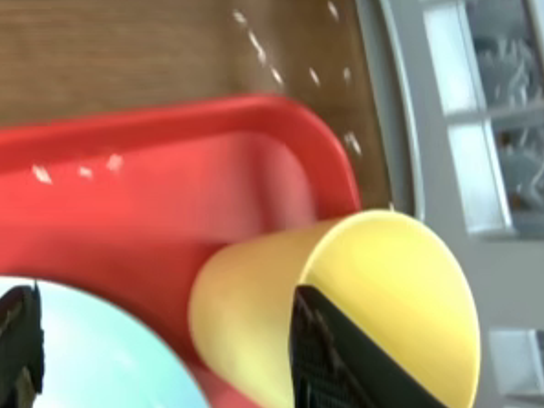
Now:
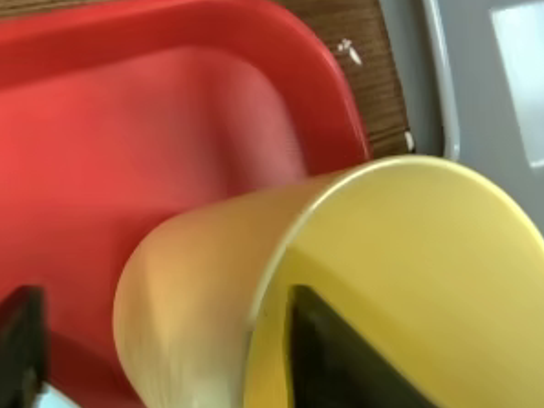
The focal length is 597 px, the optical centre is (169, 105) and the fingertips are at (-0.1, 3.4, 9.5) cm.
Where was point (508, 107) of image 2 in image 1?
[456, 191]
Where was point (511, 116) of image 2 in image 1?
[458, 198]
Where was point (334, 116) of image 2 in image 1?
[340, 186]
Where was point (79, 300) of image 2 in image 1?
[167, 294]
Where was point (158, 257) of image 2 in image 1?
[219, 270]
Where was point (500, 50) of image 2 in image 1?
[452, 154]
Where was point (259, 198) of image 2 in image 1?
[285, 235]
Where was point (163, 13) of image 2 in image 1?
[233, 110]
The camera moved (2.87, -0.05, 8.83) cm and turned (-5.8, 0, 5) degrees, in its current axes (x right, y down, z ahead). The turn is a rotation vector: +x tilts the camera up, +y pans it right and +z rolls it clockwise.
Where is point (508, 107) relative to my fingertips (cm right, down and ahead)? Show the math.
Same point in image 1: (456, 191)
Lens distortion: small
Corrected for the turn = (456, 191) rotated by (5.8, 0, -5) degrees = (458, 105)
Parallax in x = 458 - 508 = -50 px
Pixels from centre = 458 - 169 = 289 px
Depth = (focal length * move right - pixels from centre * move ahead) / parallax = (597 * 2.87 - 289 * 8.83) / (-50) = (1713.39 - 2551.87) / (-50) = -838.48 / (-50) = 16.8 cm
Right of the camera = (x - centre x) * depth / focal length = (508 - 169) * 16.8 / 597 = 9.5 cm
Down from the camera = (y - centre y) * depth / focal length = (107 - 105) * 16.8 / 597 = 0.1 cm
From the fingertips = (right, down, depth) - fingertips = (9.5, 0.1, 16.8) - (-0.1, 3.4, 9.5) = (9.6, -3.3, 7.3) cm
Between the fingers? no
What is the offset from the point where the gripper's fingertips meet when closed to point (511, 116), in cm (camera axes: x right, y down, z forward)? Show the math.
Same point in image 1: (458, 198)
Lens distortion: small
Corrected for the turn = (458, 198) rotated by (5.8, 0, -5) degrees = (460, 112)
Parallax in x = 460 - 511 = -51 px
Pixels from centre = 460 - 169 = 291 px
Depth = (focal length * move right - pixels from centre * move ahead) / parallax = (597 * 2.87 - 291 * 8.83) / (-51) = (1713.39 - 2569.53) / (-51) = -856.14 / (-51) = 16.8 cm
Right of the camera = (x - centre x) * depth / focal length = (511 - 169) * 16.8 / 597 = 9.6 cm
Down from the camera = (y - centre y) * depth / focal length = (116 - 105) * 16.8 / 597 = 0.3 cm
From the fingertips = (right, down, depth) - fingertips = (9.6, 0.3, 16.8) - (-0.1, 3.4, 9.5) = (9.7, -3.1, 7.3) cm
Between the fingers? no
